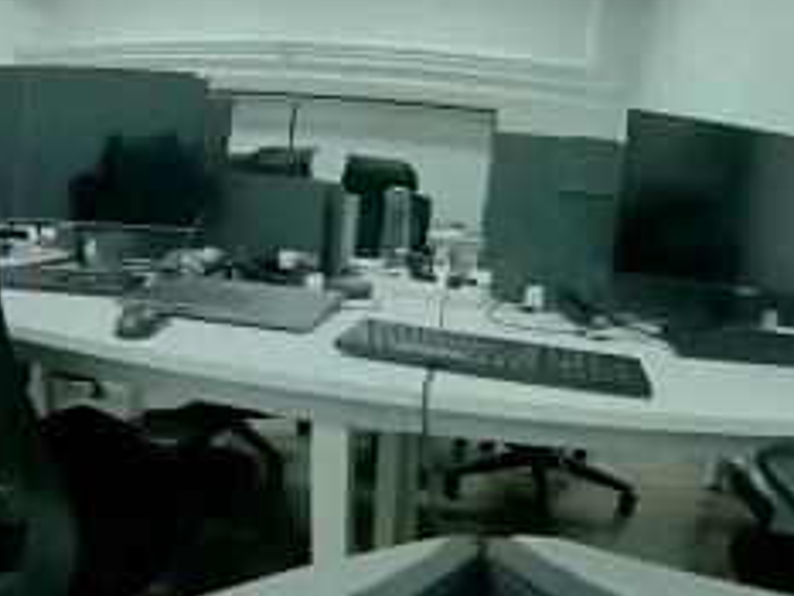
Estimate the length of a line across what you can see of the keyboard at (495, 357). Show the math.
Physical span ≈ 43.4 cm
Endpoints: (343, 335), (650, 381)
Apparent span = √((650 - 343)² + (381 - 335)²) = 310 px
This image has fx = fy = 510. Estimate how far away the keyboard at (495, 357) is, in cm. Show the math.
Distance from the camera = focal length × physical span / apparent span = 510 × 43.4 / 310 = 71.4 cm
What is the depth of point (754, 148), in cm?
101.1
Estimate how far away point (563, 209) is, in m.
1.13
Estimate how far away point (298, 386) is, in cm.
61.4
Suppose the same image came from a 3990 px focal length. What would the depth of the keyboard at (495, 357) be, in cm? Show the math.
Distance from the camera = focal length × physical span / apparent span = 3990 × 43.4 / 310 = 558.6 cm
